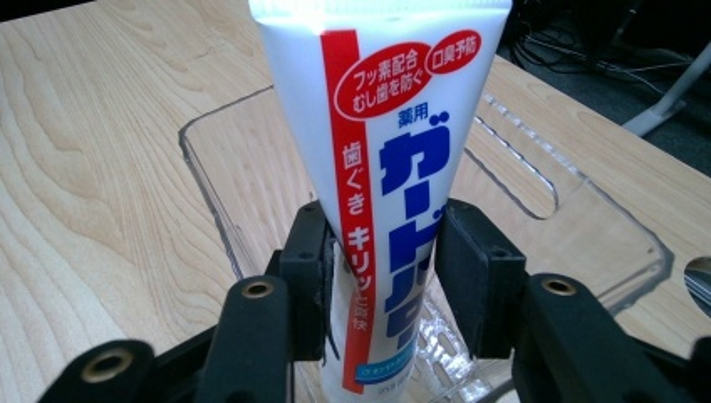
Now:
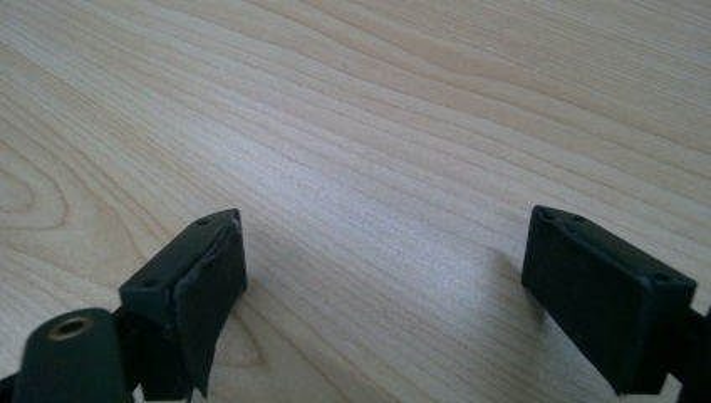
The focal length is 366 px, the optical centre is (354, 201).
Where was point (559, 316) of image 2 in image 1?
on the gripper
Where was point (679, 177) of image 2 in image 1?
out of view
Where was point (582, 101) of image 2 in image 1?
out of view
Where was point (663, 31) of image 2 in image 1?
out of view
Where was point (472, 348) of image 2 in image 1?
out of view
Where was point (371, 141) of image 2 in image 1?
out of view
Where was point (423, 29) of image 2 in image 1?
out of view
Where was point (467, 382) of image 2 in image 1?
out of view
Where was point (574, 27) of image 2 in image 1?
out of view
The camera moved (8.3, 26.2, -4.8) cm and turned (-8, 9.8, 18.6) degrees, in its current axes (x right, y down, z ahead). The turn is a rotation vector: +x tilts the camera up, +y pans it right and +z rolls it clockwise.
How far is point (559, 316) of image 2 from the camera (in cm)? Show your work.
Match in image 1: it moves with the camera, so can't triangulate
Depth ≈ 8.1 cm
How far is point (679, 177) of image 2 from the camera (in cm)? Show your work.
Match in image 1: out of view, so can't triangulate
Depth ≈ 12.8 cm
